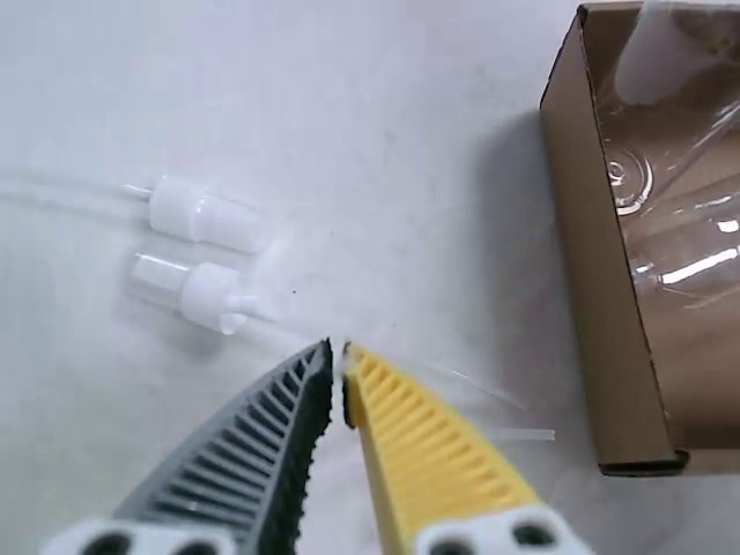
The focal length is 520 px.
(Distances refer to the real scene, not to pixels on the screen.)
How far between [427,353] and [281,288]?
0.064 metres

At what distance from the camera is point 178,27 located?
274 mm

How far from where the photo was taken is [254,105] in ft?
0.812

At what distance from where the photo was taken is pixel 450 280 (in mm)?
208

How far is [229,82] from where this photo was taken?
255 millimetres

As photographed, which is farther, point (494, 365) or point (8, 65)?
point (8, 65)

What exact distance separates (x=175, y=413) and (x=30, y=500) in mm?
56

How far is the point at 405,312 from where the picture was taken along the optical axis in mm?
203

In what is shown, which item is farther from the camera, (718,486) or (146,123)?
(146,123)

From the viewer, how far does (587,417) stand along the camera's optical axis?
0.190 metres

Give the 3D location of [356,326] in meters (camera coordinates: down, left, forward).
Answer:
(0.017, 0.005, 0.202)

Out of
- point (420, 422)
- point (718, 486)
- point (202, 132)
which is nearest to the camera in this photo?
point (420, 422)

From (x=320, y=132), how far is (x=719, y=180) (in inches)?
6.71

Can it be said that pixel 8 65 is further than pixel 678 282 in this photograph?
Yes

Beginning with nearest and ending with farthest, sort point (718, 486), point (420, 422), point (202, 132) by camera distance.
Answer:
point (420, 422) < point (718, 486) < point (202, 132)

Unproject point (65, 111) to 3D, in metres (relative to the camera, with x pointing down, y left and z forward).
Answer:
(-0.084, 0.149, 0.256)

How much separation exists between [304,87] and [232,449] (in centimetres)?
19.8

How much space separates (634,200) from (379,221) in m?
0.105

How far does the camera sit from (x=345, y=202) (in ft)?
0.735

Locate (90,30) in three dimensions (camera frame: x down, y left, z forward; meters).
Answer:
(-0.134, 0.149, 0.278)

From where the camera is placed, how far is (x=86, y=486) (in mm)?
185

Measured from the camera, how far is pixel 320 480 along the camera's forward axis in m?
0.182

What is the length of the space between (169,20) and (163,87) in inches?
1.83
